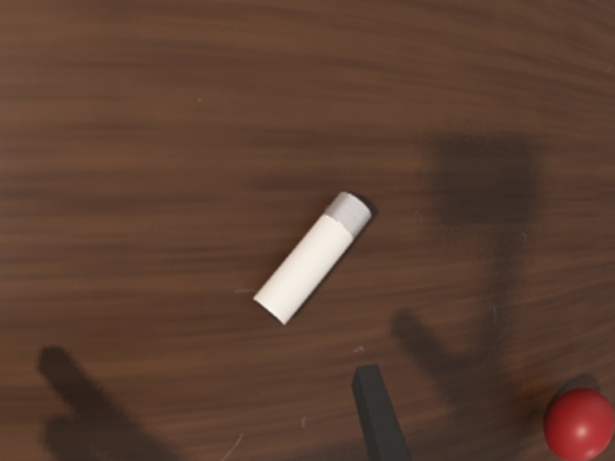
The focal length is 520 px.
**camera-to-ball at <578, 424> minus camera-to-spot at pixel <176, 333> in inches? Answer in a sentence.**
The depth of the ball at <578, 424> minus the depth of the spot at pixel <176, 333> comes out to 2.7 inches.

**How far away does the battery at <312, 257> sit from the point where this was shot in inches? Answer in a sentence.**
From where the picture was taken, the battery at <312, 257> is about 6.9 inches away.

**Camera-to-spot at pixel <71, 220> range in inches? Answer in a sentence.**
The spot at pixel <71, 220> appears at a camera distance of 6.0 inches.

**which is nearer, the spot at pixel <185, 228> or the spot at pixel <541, 237>
Answer in a sentence.**
When the spot at pixel <185, 228> and the spot at pixel <541, 237> are compared by distance to the camera, the closer is the spot at pixel <185, 228>.

**quick q: the spot at pixel <221, 232> farther from cam than the spot at pixel <439, 410>?**
Nope.

**the depth at the spot at pixel <296, 281> in inches? Answer in a sentence.**
The camera's distance to the spot at pixel <296, 281> comes out to 6.9 inches.

**What distance separates the ball at <578, 424> from the spot at pixel <185, 228> in inches? Answer in a sentence.**
The Euclidean distance from the ball at <578, 424> to the spot at pixel <185, 228> measures 8.9 inches.

